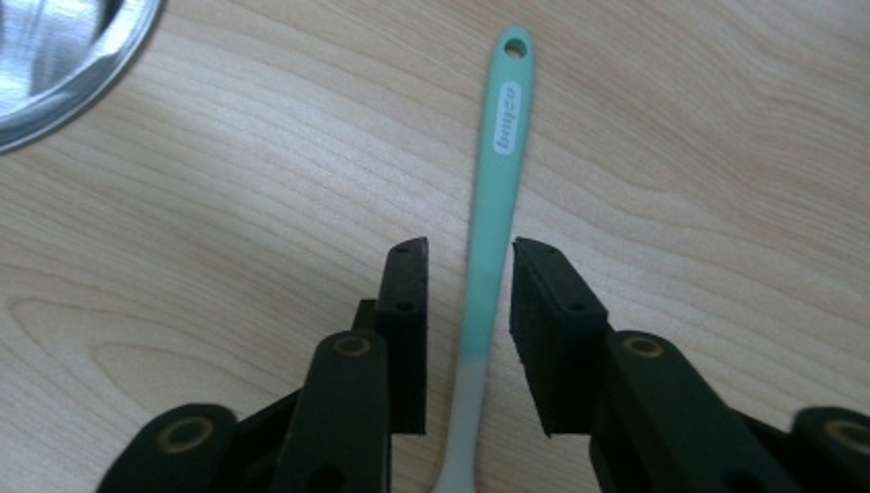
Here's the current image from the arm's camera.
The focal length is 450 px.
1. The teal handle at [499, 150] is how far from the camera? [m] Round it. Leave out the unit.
0.14
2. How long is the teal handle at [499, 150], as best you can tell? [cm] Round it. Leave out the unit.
11
